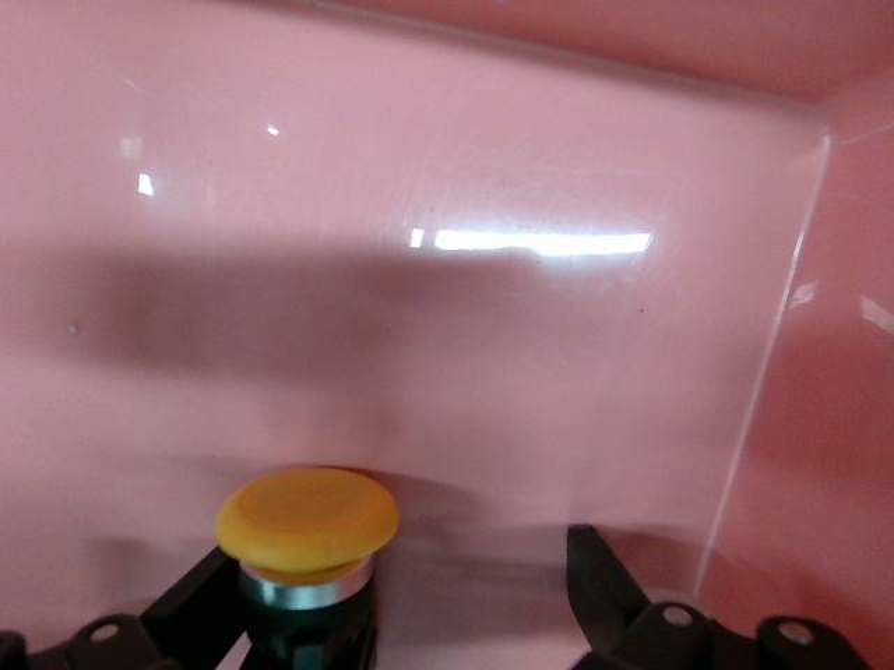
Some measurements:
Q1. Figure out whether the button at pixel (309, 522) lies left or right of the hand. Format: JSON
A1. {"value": "left"}

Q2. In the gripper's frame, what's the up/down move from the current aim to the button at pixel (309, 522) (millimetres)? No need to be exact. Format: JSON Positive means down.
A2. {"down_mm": -24}

